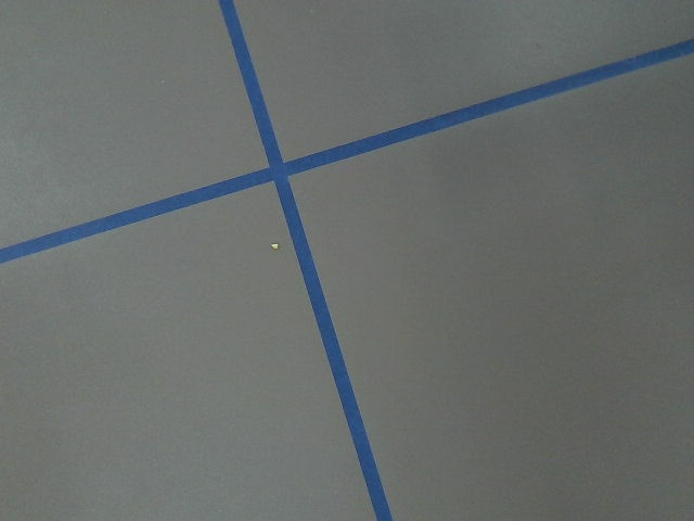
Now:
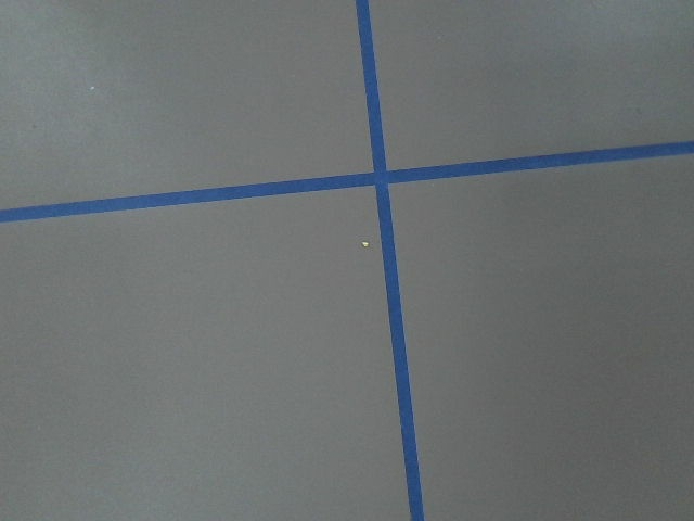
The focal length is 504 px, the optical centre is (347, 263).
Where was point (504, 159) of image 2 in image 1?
[406, 125]
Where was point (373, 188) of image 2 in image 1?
[272, 184]
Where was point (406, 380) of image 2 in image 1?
[347, 384]
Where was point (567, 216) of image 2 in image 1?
[486, 172]
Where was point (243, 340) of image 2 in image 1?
[161, 377]
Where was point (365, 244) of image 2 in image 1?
[275, 246]
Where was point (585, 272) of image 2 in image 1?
[516, 229]
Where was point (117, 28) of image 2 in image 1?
out of view
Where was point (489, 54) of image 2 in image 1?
[369, 18]
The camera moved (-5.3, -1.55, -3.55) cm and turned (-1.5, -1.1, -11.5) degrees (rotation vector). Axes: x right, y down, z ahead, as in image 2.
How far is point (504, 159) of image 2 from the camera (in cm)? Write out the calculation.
Same point in image 1: (406, 125)
Lens distortion: small
With the camera's turn undone = (406, 125) rotated by (1.5, 1.1, 11.5) degrees = (444, 126)
Disparity in x = 444 - 504 = -60 px
Pixels from centre = 444 - 347 = 97 px
Depth = (focal length * move right - pixels from centre * move ahead) / disparity = (504 * (-5.3) - 97 * (-3.55)) / (-60) = (-2671.2 - (-344.35)) / (-60) = -2326.85 / (-60) = 38.8 cm
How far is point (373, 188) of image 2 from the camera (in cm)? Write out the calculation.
Same point in image 1: (272, 184)
Lens distortion: small
With the camera's turn undone = (272, 184) rotated by (1.5, 1.1, 11.5) degrees = (300, 158)
Disparity in x = 300 - 373 = -73 px
Pixels from centre = 300 - 347 = -47 px
Depth = (focal length * move right - pixels from centre * move ahead) / disparity = (504 * (-5.3) - (-47) * (-3.55)) / (-73) = (-2671.2 - 166.85) / (-73) = -2838.05 / (-73) = 38.9 cm
